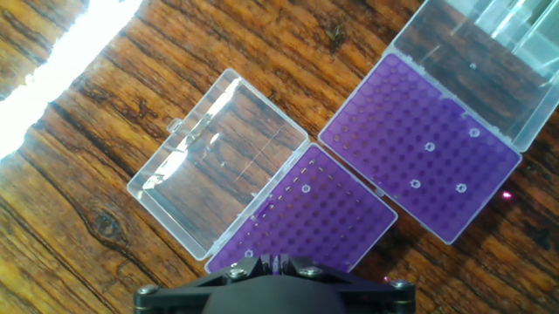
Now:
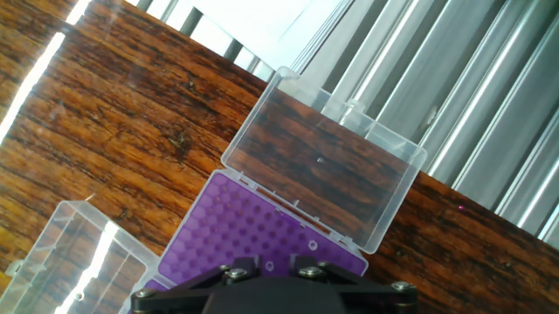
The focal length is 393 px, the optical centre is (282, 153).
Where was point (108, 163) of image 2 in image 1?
[265, 46]
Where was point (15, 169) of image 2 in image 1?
[174, 39]
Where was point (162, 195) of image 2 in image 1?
[310, 83]
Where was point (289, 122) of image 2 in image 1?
[443, 29]
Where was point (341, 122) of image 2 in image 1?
[493, 35]
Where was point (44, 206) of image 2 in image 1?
[197, 78]
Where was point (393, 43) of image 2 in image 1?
out of view
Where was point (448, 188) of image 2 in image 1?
out of view
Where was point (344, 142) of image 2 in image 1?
[493, 55]
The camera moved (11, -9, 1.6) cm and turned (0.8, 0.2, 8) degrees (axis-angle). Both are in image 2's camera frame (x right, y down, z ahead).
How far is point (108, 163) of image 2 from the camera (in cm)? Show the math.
Match in image 1: (265, 46)
Lens distortion: small
Corrected for the turn = (265, 46) rotated by (-0.8, -0.2, -8) degrees = (249, 55)
Shift in x = 249 - 108 = 141 px
Pixels from centre = 249 - 282 = -33 px
Depth = (focal length * move right - pixels from centre * move ahead) / shift = (393 * 11 - (-33) * 1.6) / 141 = (4323 - (-52.8)) / 141 = 4375.8 / 141 = 31.0 cm
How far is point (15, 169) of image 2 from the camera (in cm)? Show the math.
Match in image 1: (174, 39)
Lens distortion: small
Corrected for the turn = (174, 39) rotated by (-0.8, -0.2, -8) degrees = (159, 61)
Shift in x = 159 - 15 = 144 px
Pixels from centre = 159 - 282 = -123 px
Depth = (focal length * move right - pixels from centre * move ahead) / shift = (393 * 11 - (-123) * 1.6) / 144 = (4323 - (-196.8)) / 144 = 4519.8 / 144 = 31.4 cm
